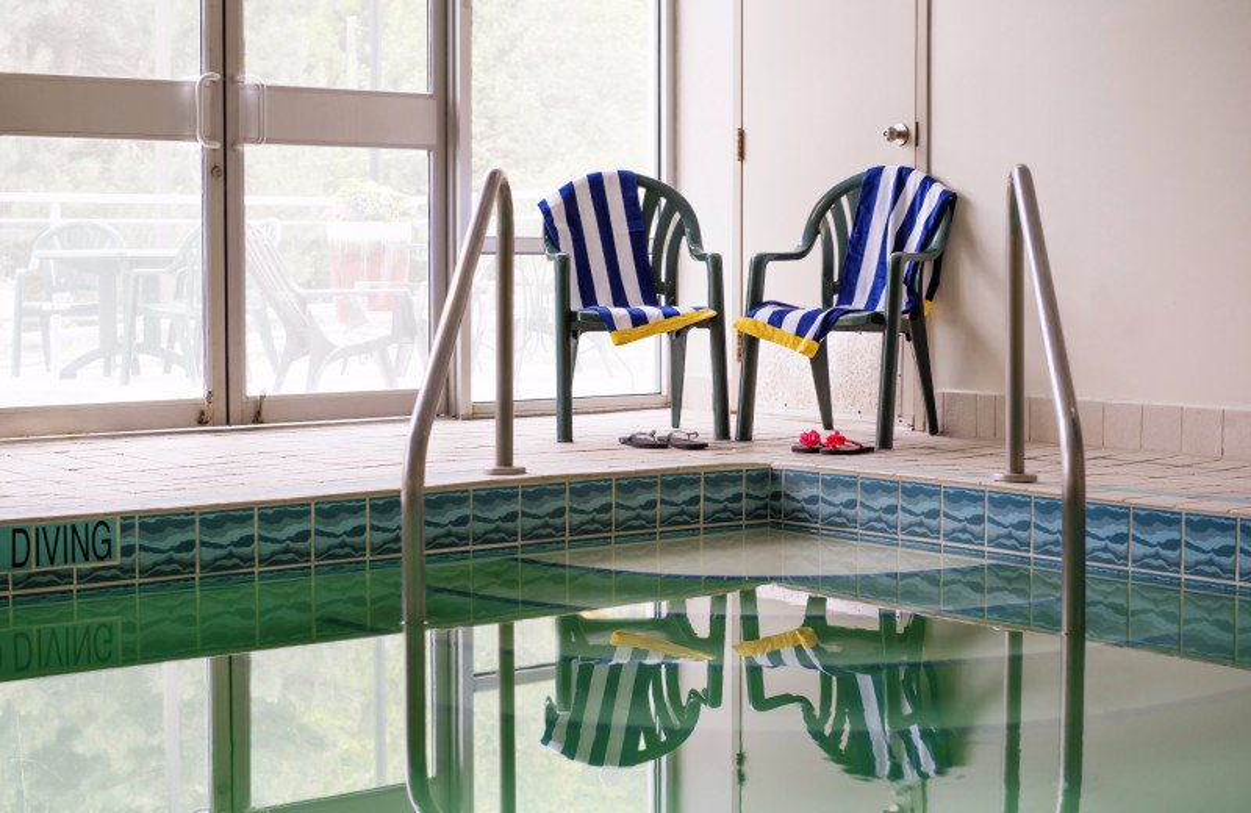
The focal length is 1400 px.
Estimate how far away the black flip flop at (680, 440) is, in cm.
451.6
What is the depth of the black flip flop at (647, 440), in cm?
455.5
